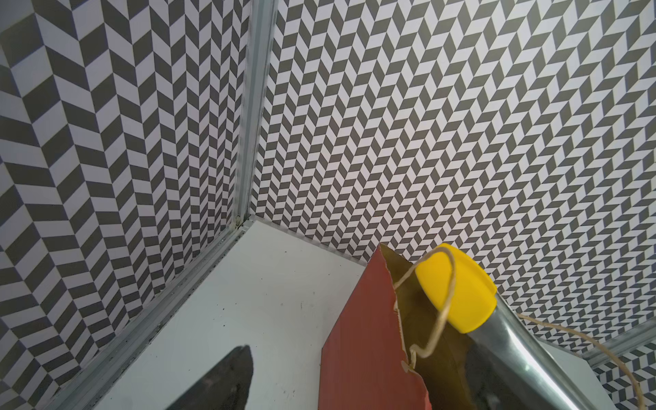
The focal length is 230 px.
**How far back from the lens is the surface at (x=100, y=333)? Round it.**
32 cm.

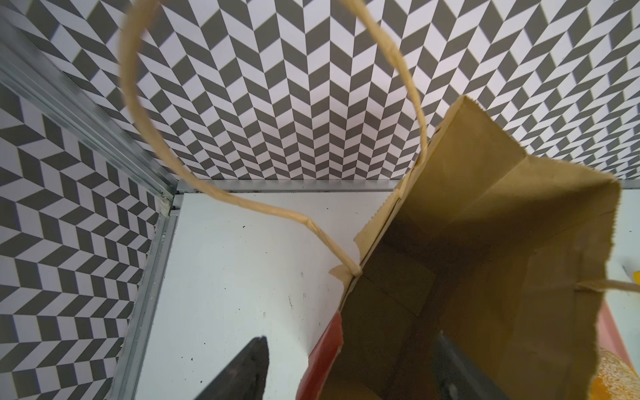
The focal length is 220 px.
**How far back from the lens is the surface at (x=122, y=303)? Round it.**
32 cm.

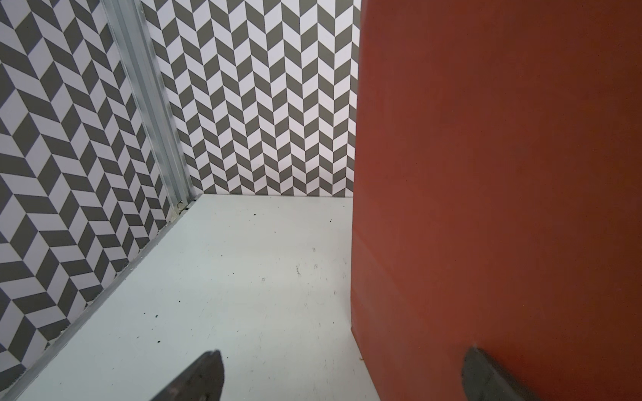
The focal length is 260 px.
**How far back from the lens is the surface at (x=216, y=177)? Round it.**
43 cm.

